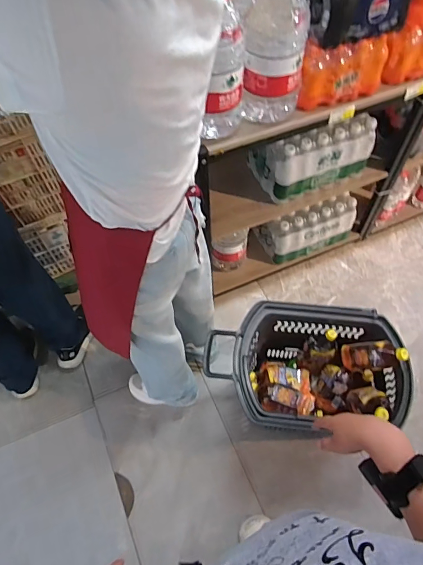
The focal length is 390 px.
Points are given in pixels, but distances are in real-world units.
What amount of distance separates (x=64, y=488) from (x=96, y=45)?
53.45 inches

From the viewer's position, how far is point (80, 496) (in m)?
1.30

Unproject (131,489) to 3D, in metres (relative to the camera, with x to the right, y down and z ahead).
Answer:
(-0.276, 0.710, 1.342)

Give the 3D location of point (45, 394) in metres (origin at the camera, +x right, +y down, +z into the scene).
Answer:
(-0.651, 0.436, 1.534)

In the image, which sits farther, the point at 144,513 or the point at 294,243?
the point at 294,243

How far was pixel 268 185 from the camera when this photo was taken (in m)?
1.43

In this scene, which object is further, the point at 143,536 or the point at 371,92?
the point at 143,536

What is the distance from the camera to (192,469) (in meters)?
1.39

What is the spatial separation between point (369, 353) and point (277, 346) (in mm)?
344

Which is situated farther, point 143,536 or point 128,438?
point 128,438

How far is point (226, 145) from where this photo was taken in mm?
1069

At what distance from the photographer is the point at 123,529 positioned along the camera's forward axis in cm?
127.9

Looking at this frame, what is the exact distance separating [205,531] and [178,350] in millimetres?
654

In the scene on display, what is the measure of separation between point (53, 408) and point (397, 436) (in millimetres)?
1379

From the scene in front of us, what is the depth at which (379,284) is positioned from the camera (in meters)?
1.78

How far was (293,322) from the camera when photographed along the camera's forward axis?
4.302 feet

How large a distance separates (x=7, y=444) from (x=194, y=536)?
0.73m

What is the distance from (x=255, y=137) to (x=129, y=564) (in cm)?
136.4

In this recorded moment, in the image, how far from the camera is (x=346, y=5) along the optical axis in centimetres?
89.6

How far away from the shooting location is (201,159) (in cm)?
105.0

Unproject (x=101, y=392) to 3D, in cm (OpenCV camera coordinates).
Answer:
(-43.0, 42.9, 152.8)

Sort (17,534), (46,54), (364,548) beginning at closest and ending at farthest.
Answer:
1. (364,548)
2. (46,54)
3. (17,534)

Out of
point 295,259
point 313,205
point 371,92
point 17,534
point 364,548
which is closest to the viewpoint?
point 364,548
